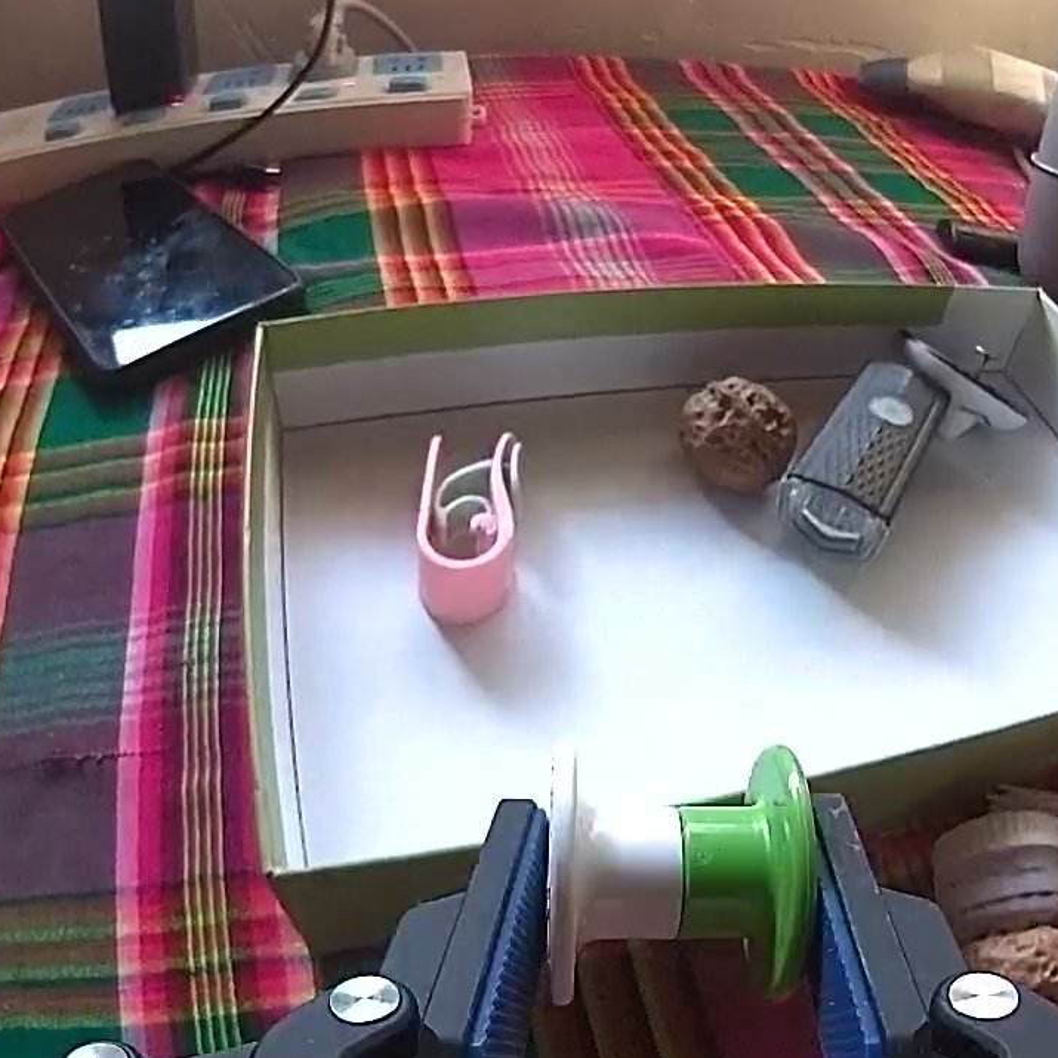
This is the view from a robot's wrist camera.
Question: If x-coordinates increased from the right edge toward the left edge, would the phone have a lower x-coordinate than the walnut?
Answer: no

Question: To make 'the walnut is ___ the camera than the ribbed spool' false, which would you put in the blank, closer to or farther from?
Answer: closer to

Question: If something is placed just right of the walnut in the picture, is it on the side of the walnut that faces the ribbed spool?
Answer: yes

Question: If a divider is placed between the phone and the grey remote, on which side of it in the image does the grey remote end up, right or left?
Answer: right

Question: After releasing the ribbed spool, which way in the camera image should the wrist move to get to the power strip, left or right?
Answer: left

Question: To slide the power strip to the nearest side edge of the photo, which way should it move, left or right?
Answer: left

